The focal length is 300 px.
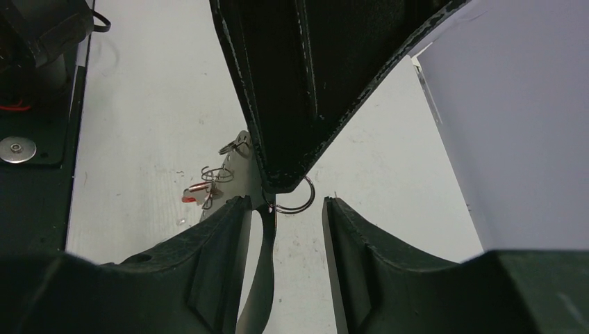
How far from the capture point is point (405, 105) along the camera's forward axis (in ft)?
2.282

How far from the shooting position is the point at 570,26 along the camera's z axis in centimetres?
53.8

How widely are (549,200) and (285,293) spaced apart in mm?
530

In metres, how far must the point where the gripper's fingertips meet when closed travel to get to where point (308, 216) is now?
0.298

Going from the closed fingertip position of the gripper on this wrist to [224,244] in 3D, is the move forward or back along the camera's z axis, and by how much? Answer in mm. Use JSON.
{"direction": "back", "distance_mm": 53}

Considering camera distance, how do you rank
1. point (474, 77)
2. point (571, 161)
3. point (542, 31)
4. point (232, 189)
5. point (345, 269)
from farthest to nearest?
point (474, 77) > point (542, 31) > point (571, 161) > point (232, 189) > point (345, 269)

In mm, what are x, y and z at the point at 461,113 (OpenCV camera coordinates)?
(406, -128, 718)

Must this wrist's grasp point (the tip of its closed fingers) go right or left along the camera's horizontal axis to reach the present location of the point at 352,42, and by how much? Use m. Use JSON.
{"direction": "right", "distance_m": 0.021}

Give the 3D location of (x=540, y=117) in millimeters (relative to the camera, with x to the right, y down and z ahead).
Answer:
(478, -95, 575)

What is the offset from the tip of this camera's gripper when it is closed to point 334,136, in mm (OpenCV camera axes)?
(18, -29, -41)

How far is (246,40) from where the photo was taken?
0.298 feet

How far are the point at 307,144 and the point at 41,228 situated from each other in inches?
12.10

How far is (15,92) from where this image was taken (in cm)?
29.9

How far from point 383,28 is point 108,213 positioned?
0.333 m

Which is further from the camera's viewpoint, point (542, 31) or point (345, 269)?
point (542, 31)

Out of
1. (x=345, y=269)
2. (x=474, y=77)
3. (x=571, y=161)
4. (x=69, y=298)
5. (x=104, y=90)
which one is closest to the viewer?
(x=69, y=298)

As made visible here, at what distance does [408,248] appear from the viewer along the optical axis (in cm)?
8.6

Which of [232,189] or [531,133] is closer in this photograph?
[232,189]

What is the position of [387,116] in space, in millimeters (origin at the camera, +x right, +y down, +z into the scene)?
(204, -106, 643)

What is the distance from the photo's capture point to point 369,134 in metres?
0.586

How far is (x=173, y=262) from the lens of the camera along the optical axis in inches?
2.72

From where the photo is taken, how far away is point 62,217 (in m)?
0.295

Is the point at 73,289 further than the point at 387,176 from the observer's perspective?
No

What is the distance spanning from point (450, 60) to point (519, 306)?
33.57 inches

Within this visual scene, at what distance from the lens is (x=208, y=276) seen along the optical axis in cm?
7.7

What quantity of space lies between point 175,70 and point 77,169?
190 millimetres
